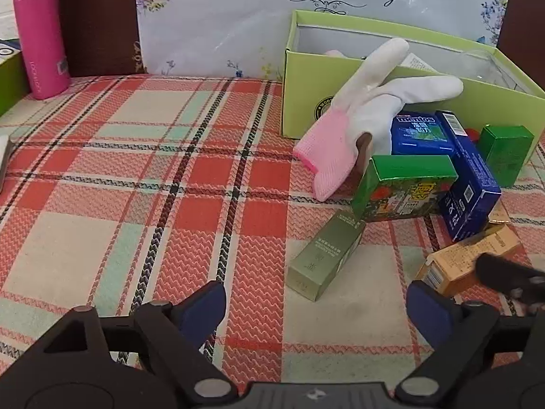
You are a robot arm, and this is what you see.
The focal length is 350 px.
Nudging the green printed carton seen at (402, 187) so it sits nearer the image's vertical centre line means moving it which way, right or left? Answer: left
A vertical line starts at the photo's centre and slides sideways. To cross the pink flask before reaching a side edge, which way should it slide, right or left? Answer: left
